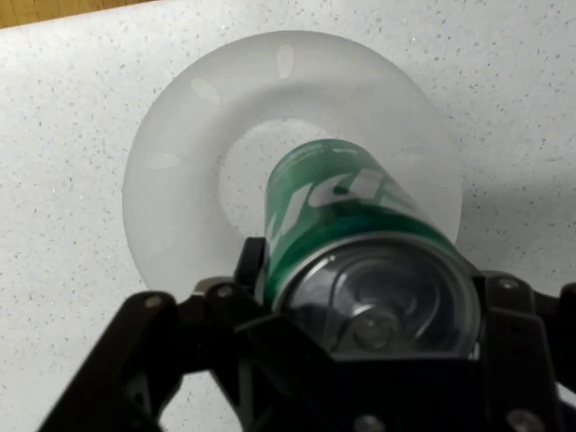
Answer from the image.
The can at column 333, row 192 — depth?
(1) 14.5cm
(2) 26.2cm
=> (1) 14.5cm
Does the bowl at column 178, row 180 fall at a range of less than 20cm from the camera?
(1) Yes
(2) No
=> (2) No
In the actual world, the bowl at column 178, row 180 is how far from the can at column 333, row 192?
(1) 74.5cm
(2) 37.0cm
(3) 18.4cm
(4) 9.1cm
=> (3) 18.4cm
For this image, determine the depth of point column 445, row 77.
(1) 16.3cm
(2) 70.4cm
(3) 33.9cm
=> (3) 33.9cm
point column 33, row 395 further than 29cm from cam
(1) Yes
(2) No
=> (1) Yes
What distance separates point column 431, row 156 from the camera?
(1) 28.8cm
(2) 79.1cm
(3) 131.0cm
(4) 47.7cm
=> (1) 28.8cm
